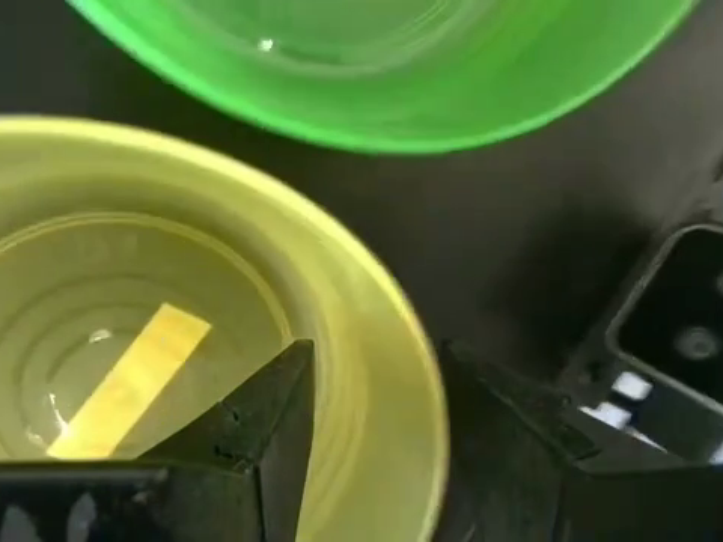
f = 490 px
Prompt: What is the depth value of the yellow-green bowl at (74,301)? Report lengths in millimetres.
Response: The scene depth at the yellow-green bowl at (74,301) is 113 mm.

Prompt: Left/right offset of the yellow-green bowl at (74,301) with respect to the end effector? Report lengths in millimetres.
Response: The left-right offset of the yellow-green bowl at (74,301) with respect to the end effector is 71 mm left.

